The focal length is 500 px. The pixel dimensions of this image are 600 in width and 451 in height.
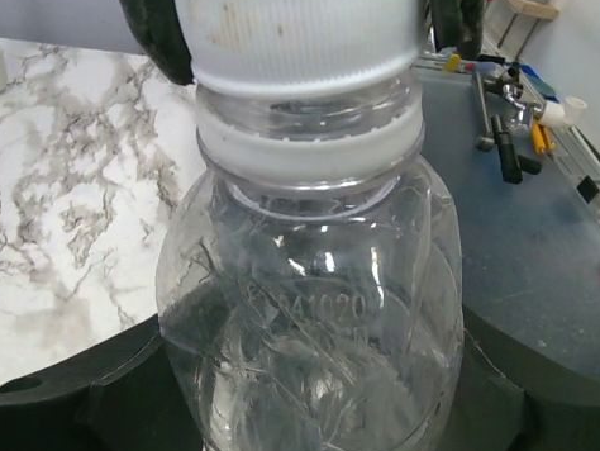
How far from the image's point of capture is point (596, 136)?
237.0 centimetres

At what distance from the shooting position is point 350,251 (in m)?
0.073

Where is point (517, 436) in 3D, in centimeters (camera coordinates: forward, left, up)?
(6.4, -2.9, -2.9)

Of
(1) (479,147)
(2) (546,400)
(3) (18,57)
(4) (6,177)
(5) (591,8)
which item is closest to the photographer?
(2) (546,400)

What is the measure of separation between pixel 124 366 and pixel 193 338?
0.013 metres

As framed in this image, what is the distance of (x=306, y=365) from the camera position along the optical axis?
76 mm

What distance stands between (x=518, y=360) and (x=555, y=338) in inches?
19.12

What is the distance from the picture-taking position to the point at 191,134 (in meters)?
0.580

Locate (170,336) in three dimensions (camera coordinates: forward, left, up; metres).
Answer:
(0.102, 0.026, -0.022)

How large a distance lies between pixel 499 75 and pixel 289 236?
0.880 meters

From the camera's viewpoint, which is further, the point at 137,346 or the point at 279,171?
the point at 137,346

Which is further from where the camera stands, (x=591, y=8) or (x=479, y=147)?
(x=591, y=8)

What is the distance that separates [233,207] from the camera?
0.255ft

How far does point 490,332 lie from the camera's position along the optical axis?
99 millimetres

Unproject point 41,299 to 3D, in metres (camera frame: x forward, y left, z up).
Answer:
(0.407, 0.203, -0.058)

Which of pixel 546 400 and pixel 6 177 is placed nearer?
pixel 546 400

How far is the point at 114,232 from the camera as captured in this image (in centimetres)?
46.6

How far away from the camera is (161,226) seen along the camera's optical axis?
48.2cm

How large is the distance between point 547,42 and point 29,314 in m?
3.008

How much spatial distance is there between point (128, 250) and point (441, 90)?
0.557 metres

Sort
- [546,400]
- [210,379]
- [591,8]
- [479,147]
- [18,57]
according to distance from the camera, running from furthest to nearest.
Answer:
1. [591,8]
2. [479,147]
3. [18,57]
4. [210,379]
5. [546,400]

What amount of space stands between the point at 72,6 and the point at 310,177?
70.0 cm

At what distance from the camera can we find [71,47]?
634 millimetres
